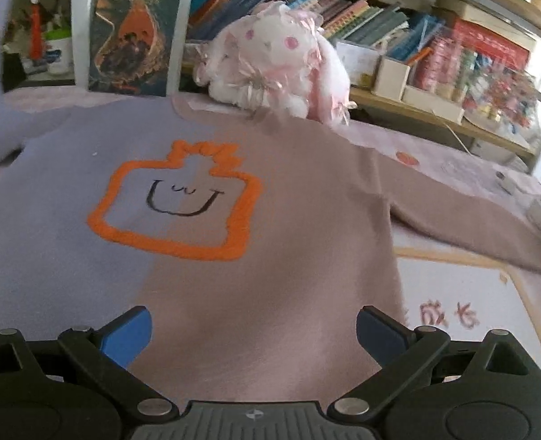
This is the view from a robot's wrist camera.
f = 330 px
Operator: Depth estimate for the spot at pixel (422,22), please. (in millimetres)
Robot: 501
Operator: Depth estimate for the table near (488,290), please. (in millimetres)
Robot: 267
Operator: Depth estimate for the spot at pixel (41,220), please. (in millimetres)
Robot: 233
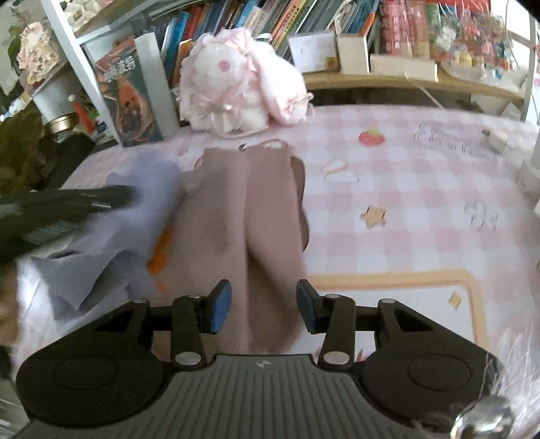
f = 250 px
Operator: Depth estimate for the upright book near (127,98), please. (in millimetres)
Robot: 419
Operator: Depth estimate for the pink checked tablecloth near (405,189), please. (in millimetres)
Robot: 234
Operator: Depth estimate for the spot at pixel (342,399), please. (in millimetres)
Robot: 41
